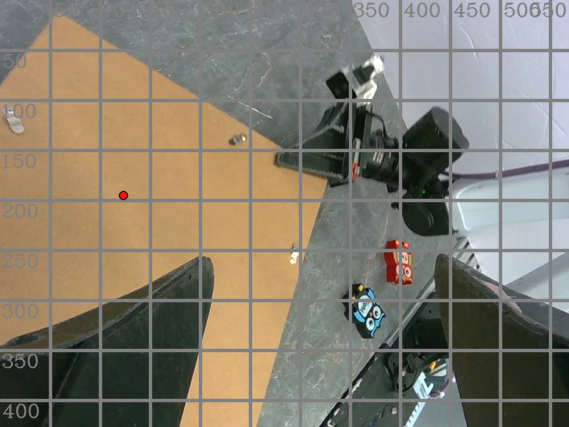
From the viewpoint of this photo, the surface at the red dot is 34 centimeters away.
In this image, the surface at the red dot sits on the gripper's left.
